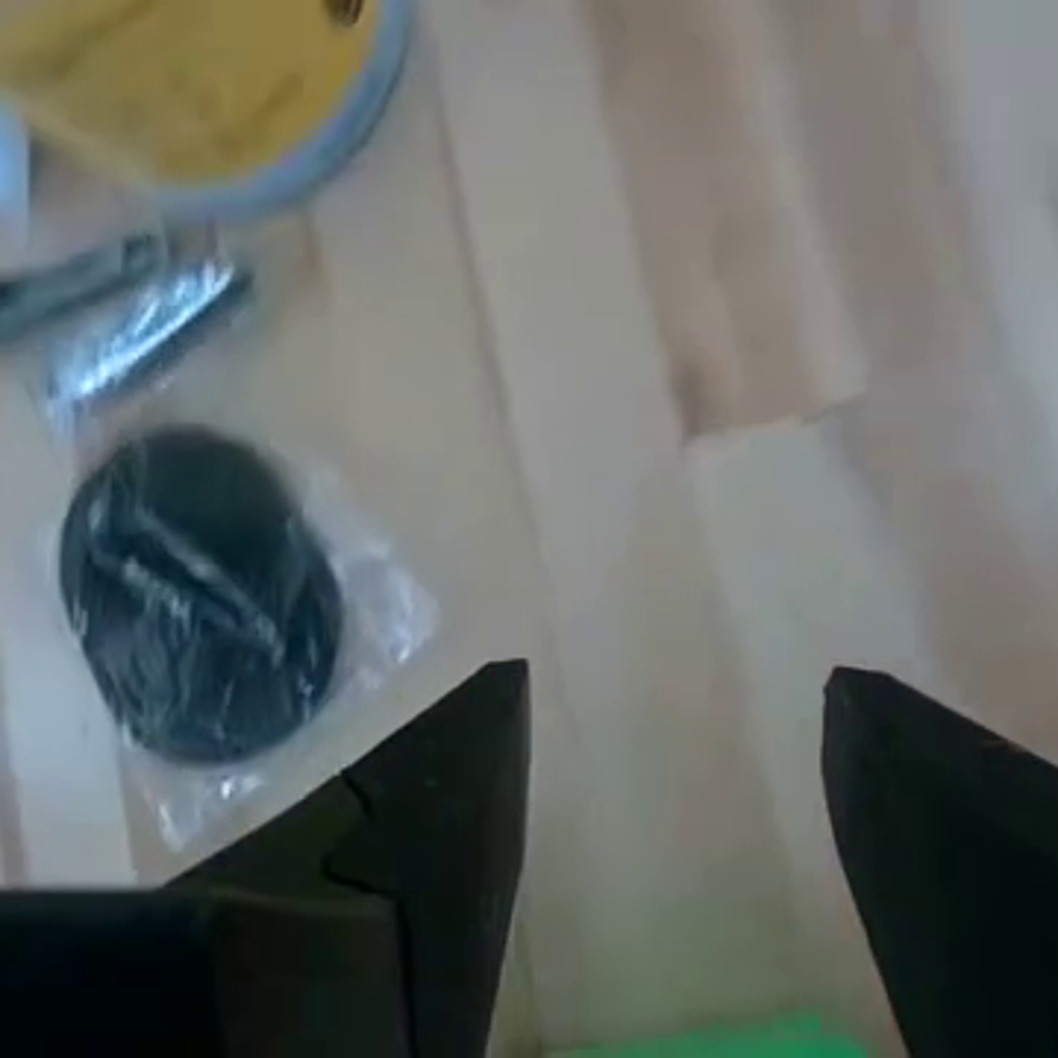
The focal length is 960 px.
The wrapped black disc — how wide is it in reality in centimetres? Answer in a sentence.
I'd say 7.1 centimetres.

